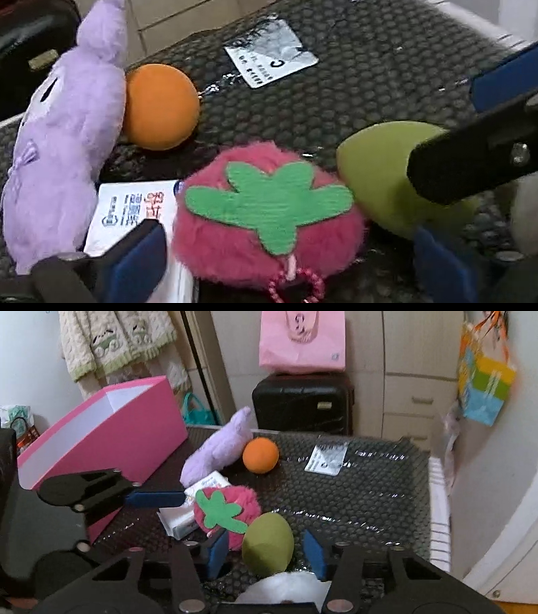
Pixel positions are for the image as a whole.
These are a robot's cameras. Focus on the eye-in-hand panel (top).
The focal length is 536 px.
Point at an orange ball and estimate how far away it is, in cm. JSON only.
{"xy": [161, 106], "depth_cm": 23.4}
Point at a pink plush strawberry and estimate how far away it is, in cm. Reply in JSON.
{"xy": [267, 228], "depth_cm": 16.3}
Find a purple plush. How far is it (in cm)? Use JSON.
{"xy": [68, 139], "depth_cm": 19.5}
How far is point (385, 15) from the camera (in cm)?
32.2
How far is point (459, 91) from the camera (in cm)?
26.0
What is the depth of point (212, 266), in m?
0.163
